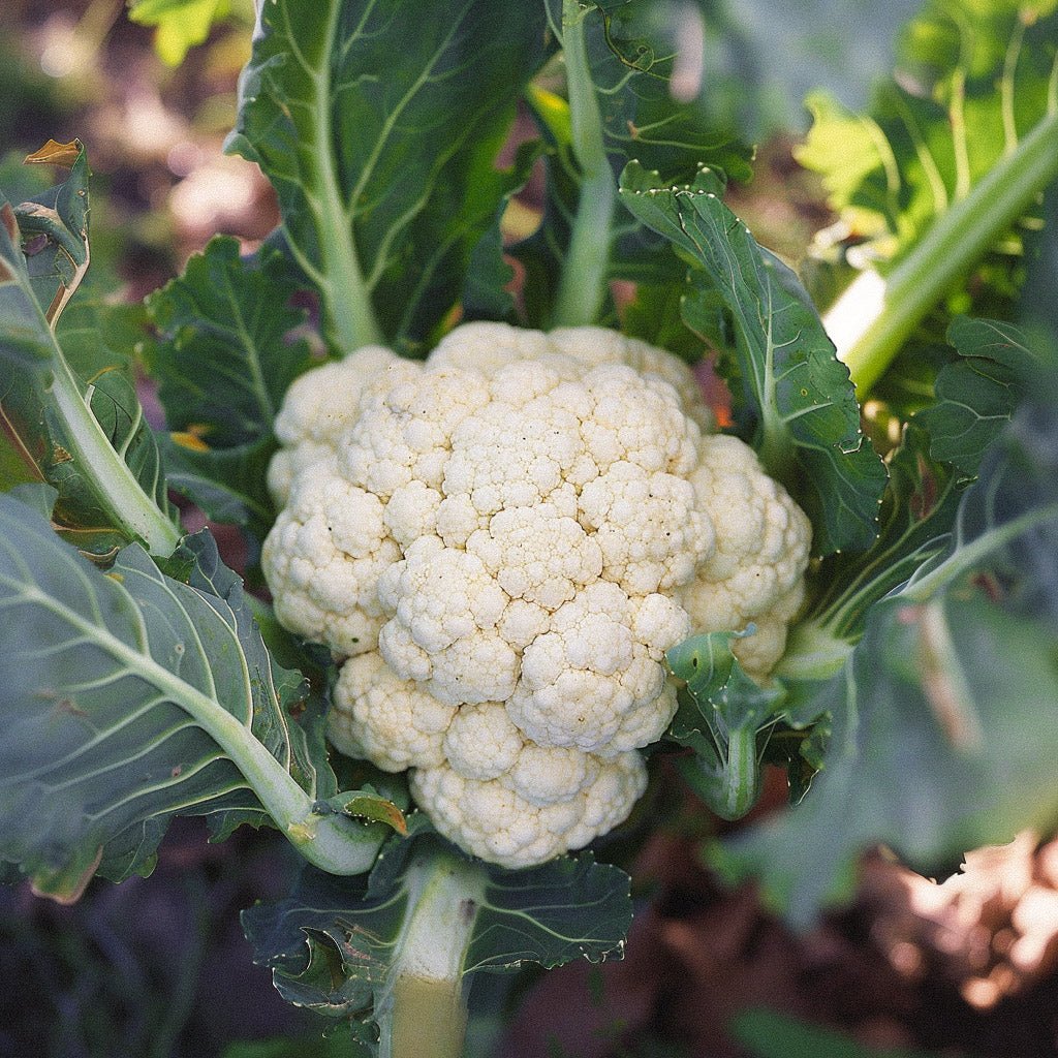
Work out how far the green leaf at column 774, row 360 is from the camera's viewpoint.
457 mm
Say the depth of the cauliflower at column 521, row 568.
453 mm
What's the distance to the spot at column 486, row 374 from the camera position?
499 mm
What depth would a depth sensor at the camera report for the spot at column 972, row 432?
477 mm
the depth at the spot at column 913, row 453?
507 mm
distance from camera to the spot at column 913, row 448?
507 mm
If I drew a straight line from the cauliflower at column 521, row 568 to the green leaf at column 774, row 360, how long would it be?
97 mm
